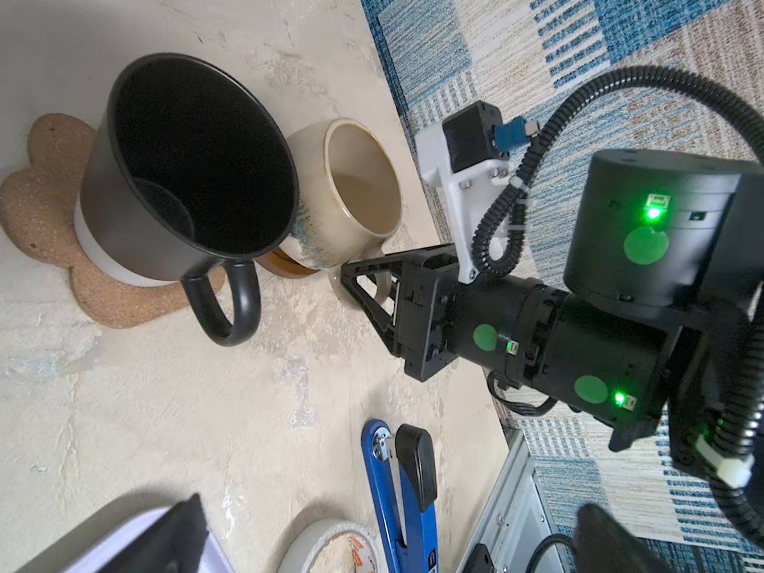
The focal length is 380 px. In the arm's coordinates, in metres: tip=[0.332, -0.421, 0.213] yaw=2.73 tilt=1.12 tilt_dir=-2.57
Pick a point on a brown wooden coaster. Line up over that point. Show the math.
Brown wooden coaster: pixel (286, 265)
Where the gripper would land: (117, 499)
Offset right in the image ≈ 0.081 m
Offset up in the image ≈ 0.162 m
Image right, in the arm's axes = (cos(yaw), sin(yaw)) = (cos(2.73), sin(2.73)) = (-0.916, 0.400)
Image up, in the arm's axes = (-sin(yaw), cos(yaw)) = (-0.400, -0.916)
Move = offset right × image right + offset up × image up = 0.081 × (-0.916, 0.400) + 0.162 × (-0.400, -0.916) = (-0.139, -0.116) m
Goal = tip + move = (0.332, -0.421) + (-0.139, -0.116) = (0.193, -0.537) m
Length of the move = √((-0.139)² + (-0.116)²) = 0.181 m
Lined up before moving (within 0.02 m)? 0.181 ≥ 0.02, so no
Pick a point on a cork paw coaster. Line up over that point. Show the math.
Cork paw coaster: pixel (40, 213)
Where the gripper would land: (117, 499)
Offset right in the image ≈ -0.070 m
Offset up in the image ≈ 0.134 m
Image right, in the arm's axes = (cos(yaw), sin(yaw)) = (cos(2.73), sin(2.73)) = (-0.916, 0.400)
Image up, in the arm's axes = (-sin(yaw), cos(yaw)) = (-0.400, -0.916)
Move = offset right × image right + offset up × image up = -0.070 × (-0.916, 0.400) + 0.134 × (-0.400, -0.916) = (0.011, -0.151) m
Goal = tip + move = (0.332, -0.421) + (0.011, -0.151) = (0.343, -0.572) m
Length of the move = √(0.011² + (-0.151)²) = 0.151 m
Lined up before moving (within 0.02 m)? 0.151 ≥ 0.02, so no
